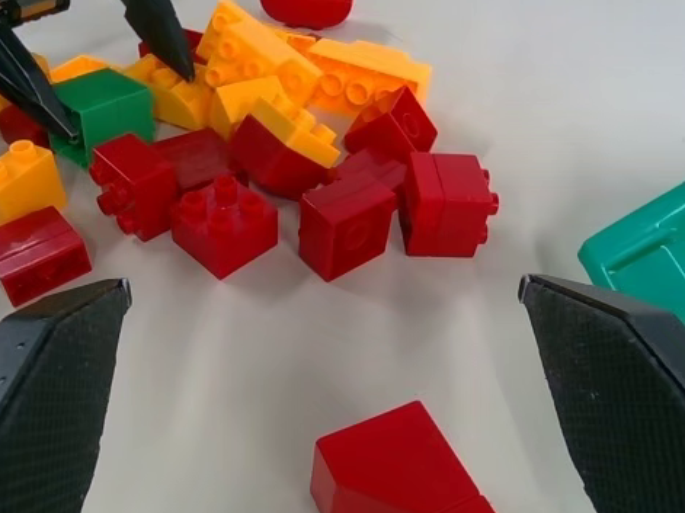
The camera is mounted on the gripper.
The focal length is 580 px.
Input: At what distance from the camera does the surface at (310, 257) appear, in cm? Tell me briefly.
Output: 22.2 centimetres, roughly.
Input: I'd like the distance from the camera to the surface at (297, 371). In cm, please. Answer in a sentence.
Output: The camera is 19.0 centimetres from the surface at (297, 371).
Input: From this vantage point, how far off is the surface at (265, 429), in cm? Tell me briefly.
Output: 17.3 centimetres, roughly.
